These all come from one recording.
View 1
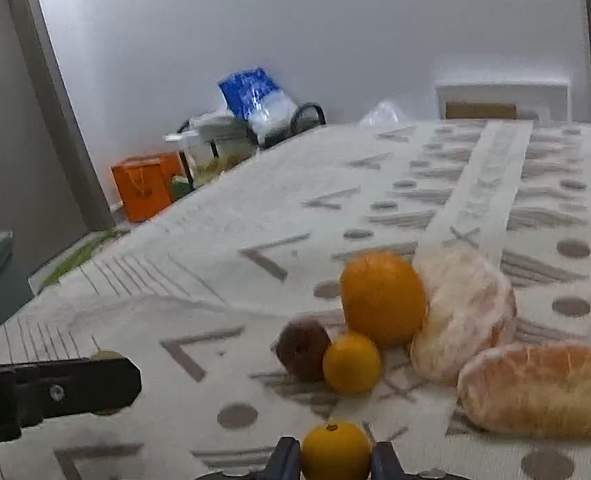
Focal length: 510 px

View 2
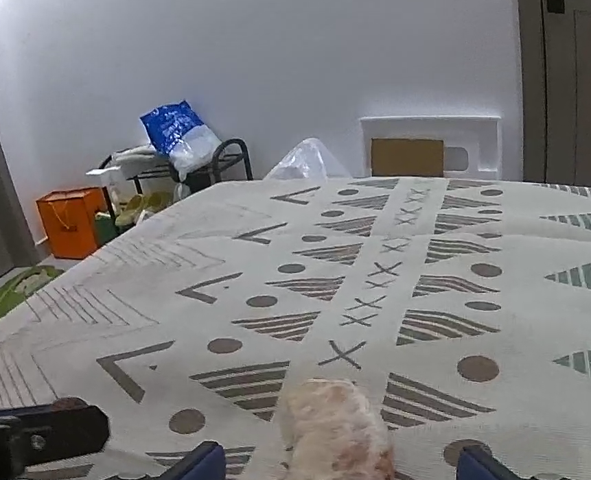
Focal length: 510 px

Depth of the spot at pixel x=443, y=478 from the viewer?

0.17 m.

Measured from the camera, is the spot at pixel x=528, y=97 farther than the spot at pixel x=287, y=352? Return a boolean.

True

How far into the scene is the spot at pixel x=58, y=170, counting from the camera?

2.45 m.

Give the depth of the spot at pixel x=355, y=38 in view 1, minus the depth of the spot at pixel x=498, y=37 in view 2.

0.37 m.

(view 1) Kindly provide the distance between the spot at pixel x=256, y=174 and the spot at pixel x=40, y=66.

2.41 m.

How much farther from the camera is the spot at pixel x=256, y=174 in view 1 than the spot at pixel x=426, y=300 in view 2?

0.23 m.

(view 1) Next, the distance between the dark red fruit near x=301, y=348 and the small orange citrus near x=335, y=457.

0.09 m.

